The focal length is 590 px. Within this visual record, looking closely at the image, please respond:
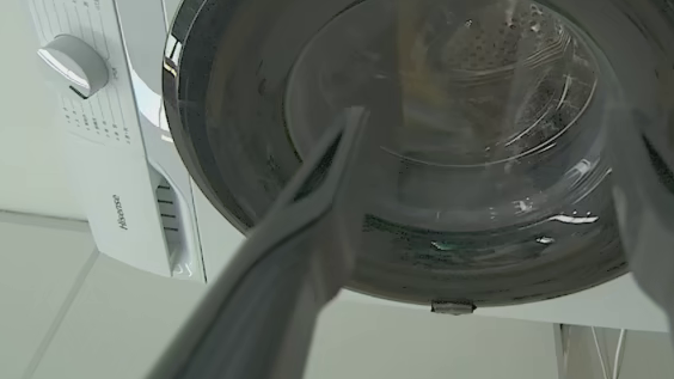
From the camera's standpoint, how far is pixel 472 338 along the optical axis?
4.860ft

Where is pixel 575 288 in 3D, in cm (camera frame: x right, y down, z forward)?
(25.2, 11.0, 62.2)

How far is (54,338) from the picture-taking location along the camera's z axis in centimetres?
149.3

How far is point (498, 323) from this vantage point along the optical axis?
4.897 ft

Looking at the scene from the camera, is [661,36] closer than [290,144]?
Yes

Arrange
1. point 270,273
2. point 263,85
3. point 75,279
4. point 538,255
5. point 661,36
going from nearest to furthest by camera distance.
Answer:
1. point 270,273
2. point 661,36
3. point 263,85
4. point 538,255
5. point 75,279

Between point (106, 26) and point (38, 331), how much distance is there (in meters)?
1.159

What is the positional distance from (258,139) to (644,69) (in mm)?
335

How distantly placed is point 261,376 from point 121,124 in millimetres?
566

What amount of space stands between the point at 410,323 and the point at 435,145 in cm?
97.2

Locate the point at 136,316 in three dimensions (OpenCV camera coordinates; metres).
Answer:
(-0.432, 0.272, 1.515)

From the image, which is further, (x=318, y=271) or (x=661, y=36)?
(x=661, y=36)

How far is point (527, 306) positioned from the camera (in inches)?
27.91

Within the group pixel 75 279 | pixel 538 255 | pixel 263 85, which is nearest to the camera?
pixel 263 85

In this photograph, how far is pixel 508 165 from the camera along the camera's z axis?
0.601m

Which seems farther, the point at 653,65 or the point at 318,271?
the point at 653,65

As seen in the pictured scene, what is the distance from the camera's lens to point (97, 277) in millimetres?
1603

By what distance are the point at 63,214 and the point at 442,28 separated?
57.87 inches

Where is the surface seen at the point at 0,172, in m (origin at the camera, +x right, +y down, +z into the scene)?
(-0.787, -0.053, 1.632)

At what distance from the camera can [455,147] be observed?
1.945 ft

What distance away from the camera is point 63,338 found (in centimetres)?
149.1

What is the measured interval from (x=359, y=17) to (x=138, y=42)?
0.189 metres

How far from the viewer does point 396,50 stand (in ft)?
1.627
